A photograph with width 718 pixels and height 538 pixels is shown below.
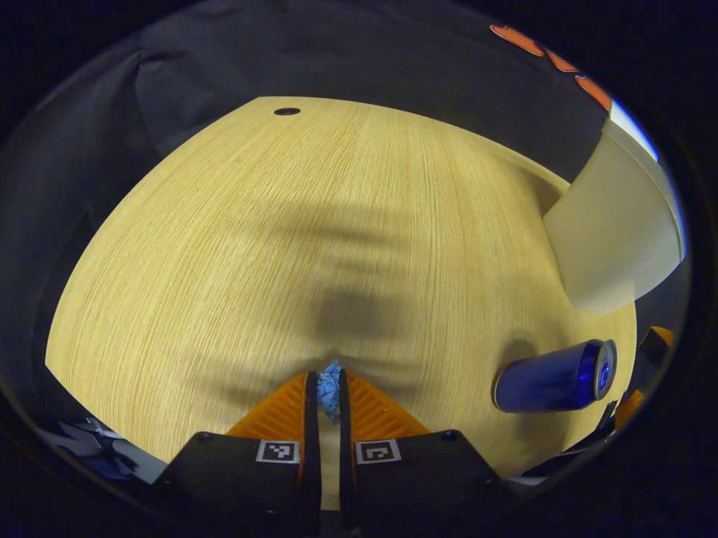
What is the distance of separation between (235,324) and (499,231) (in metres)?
0.31

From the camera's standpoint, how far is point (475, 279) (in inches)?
8.59

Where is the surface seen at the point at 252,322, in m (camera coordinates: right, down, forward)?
(-0.079, 0.046, 0.163)

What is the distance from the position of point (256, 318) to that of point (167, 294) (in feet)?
0.29

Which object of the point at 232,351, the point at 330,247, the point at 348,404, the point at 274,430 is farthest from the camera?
the point at 330,247

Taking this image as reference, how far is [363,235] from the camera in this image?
0.726ft

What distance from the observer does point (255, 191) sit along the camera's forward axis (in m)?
0.23

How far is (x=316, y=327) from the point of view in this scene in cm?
17.0

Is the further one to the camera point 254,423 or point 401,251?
point 401,251

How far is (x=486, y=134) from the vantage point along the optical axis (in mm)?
466

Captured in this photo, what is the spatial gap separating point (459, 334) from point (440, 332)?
20mm

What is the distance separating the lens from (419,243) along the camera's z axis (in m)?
0.23

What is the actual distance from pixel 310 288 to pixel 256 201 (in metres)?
0.13

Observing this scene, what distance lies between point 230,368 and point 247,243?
12.3cm

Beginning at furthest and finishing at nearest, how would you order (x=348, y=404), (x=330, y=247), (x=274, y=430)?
(x=330, y=247) → (x=348, y=404) → (x=274, y=430)

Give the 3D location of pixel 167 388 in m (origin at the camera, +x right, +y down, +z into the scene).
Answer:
(-0.144, 0.107, 0.119)

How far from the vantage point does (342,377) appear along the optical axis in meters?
0.13

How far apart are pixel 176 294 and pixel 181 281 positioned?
0.01 metres

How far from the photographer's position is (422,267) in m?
0.21

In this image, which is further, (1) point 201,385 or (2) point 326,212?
(2) point 326,212

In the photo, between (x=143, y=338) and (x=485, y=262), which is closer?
(x=143, y=338)

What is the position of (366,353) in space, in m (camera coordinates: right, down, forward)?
(0.007, 0.070, 0.166)

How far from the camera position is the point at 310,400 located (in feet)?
0.33
